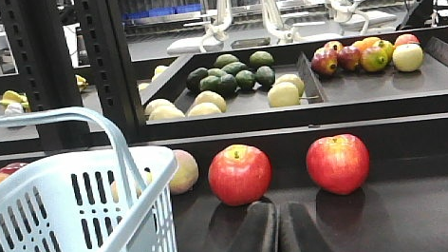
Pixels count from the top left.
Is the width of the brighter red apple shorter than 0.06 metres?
No.

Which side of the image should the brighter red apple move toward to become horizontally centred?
left

